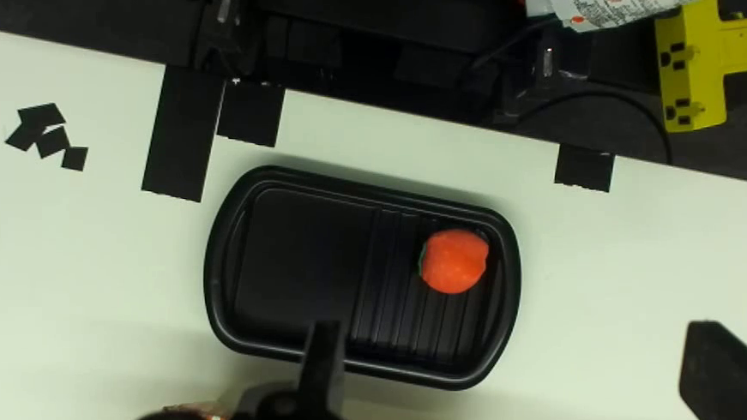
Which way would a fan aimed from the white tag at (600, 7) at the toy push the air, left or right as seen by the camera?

Left.

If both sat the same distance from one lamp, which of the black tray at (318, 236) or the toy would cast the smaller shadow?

The toy.

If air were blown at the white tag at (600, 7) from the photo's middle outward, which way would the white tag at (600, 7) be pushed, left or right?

Right.

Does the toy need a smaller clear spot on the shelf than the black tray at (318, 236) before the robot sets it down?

Yes.

